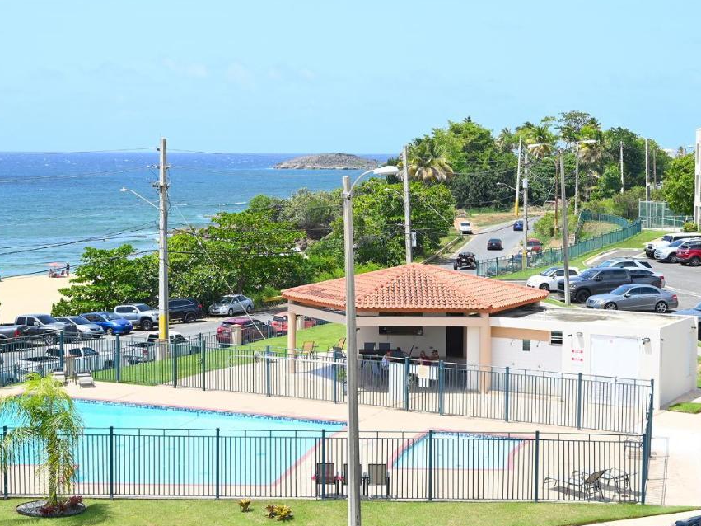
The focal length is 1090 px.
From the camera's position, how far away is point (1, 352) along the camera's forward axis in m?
39.3

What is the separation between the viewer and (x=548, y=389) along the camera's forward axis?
32211 millimetres

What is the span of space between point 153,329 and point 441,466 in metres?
34.7

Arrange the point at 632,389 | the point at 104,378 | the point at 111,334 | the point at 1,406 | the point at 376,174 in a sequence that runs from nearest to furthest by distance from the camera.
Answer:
the point at 376,174 < the point at 1,406 < the point at 632,389 < the point at 104,378 < the point at 111,334

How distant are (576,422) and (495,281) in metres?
10.1

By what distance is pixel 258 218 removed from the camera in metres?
69.3

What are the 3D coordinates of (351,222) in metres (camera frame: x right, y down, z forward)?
(0.01, -0.63, 16.79)

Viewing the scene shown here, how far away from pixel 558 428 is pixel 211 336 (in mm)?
20052

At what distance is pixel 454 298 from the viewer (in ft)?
118

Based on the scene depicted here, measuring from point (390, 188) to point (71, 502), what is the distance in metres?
57.8

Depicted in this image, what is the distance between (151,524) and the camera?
72.2 feet

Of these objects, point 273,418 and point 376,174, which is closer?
point 376,174

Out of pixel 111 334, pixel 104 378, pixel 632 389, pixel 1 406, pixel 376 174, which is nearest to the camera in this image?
pixel 376 174

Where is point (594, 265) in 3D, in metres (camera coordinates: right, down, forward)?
(15.02, 0.18, 66.96)

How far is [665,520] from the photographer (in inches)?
879

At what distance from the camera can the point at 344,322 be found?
38.0 metres

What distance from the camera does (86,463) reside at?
82.8ft

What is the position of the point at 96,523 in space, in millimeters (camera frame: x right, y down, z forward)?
(-5109, 5236, 22172)

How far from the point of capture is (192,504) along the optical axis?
2346cm

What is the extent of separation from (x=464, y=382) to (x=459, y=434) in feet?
15.7

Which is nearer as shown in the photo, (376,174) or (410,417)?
(376,174)

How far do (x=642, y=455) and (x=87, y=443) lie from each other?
12567mm

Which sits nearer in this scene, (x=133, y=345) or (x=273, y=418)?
(x=273, y=418)
